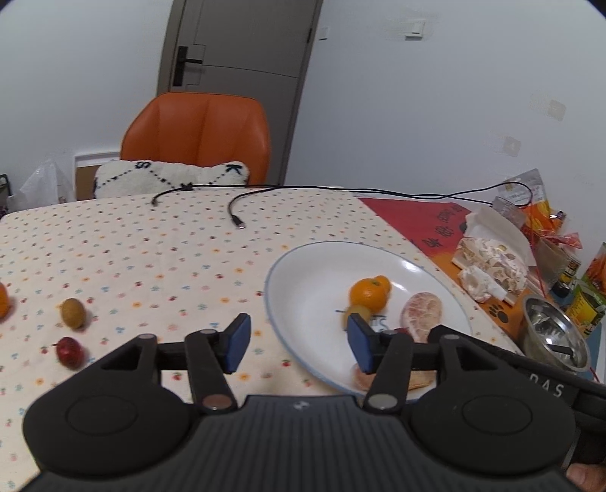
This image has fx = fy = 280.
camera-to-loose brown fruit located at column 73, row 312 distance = 18 cm.
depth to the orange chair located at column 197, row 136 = 79 cm.
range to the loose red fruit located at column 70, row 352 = 15 cm.
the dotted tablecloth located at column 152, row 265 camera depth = 28 cm.
